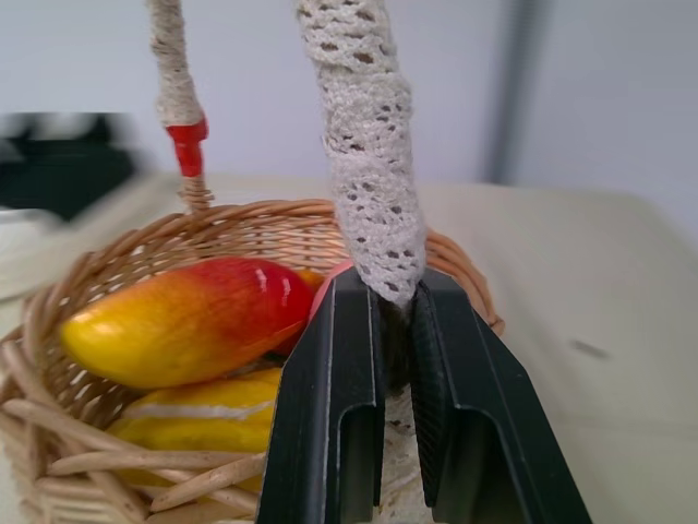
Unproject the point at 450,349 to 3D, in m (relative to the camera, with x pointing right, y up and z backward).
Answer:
(0.016, -0.013, -0.064)

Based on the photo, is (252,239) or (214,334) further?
(252,239)

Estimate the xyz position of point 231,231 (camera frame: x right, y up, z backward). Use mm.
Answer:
(-70, 19, -270)

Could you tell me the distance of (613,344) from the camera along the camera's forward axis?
33.1 cm

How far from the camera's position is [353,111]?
0.241ft

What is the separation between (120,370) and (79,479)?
0.178 ft

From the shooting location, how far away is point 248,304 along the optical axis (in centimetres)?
19.4

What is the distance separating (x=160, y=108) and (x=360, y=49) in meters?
0.167

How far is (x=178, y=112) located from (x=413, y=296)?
17.8 centimetres

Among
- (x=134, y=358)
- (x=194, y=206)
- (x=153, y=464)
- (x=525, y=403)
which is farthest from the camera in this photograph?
(x=194, y=206)

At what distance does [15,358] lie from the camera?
15.8 centimetres

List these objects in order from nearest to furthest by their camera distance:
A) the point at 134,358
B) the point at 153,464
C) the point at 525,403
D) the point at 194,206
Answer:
the point at 525,403, the point at 153,464, the point at 134,358, the point at 194,206

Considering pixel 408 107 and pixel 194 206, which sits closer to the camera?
pixel 408 107

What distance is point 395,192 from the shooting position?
0.075 m

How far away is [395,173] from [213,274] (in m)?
0.141

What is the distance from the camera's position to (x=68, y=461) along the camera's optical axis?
0.374ft

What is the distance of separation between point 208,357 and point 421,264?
0.135 metres

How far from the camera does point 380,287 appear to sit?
7.6 centimetres

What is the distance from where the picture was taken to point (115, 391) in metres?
0.215

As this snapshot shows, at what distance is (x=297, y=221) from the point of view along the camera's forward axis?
288 mm

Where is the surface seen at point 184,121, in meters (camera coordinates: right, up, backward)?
(-0.078, 0.068, -0.209)

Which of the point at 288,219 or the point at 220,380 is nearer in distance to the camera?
the point at 220,380
